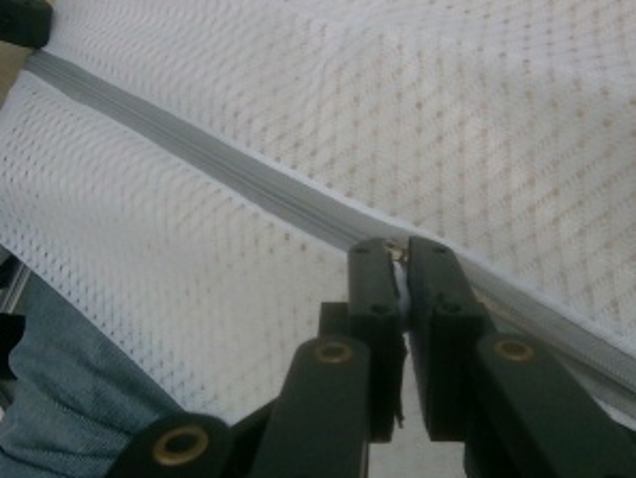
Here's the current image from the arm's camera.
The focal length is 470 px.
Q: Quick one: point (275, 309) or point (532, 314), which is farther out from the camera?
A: point (275, 309)
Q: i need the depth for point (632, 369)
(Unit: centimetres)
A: 10.9 centimeters
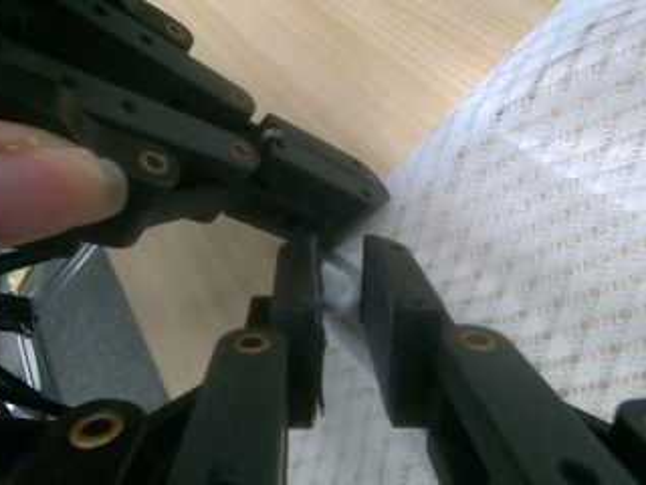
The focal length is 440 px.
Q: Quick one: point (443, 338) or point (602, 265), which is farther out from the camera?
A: point (602, 265)
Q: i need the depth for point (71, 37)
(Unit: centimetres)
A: 8.3 centimeters
